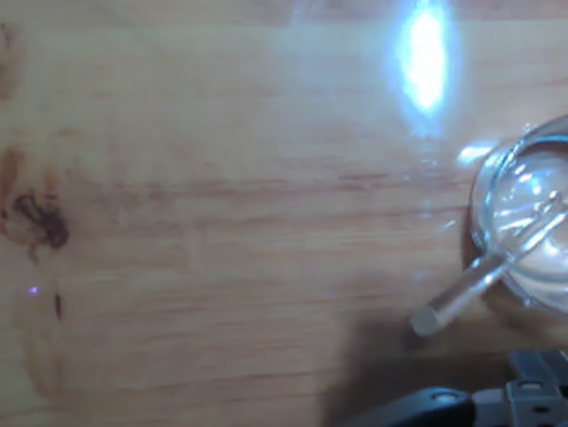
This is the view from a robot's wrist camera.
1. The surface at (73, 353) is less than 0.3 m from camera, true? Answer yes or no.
no
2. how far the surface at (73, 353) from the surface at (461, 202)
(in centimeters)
The distance is about 22.2 cm.
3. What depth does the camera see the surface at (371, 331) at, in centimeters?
Around 43.9 cm.
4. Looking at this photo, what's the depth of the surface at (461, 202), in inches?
It's about 16.9 in away.
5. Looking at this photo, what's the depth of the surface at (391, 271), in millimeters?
I'd say 436 mm.
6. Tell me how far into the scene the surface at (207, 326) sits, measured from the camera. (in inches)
It's about 17.8 in away.
